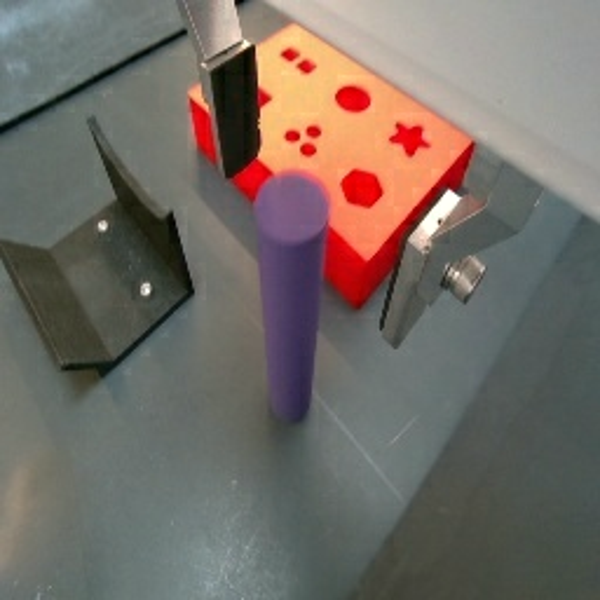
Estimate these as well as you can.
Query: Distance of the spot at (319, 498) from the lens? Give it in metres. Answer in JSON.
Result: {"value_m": 0.248}
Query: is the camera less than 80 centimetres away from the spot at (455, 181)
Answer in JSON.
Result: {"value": true}
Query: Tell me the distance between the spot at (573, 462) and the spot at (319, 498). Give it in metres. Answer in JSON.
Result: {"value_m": 0.147}
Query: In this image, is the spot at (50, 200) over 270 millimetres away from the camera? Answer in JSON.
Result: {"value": true}
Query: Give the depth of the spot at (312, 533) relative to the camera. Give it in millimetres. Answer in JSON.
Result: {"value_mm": 239}
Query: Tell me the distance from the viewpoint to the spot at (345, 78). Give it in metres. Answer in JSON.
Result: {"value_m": 0.374}
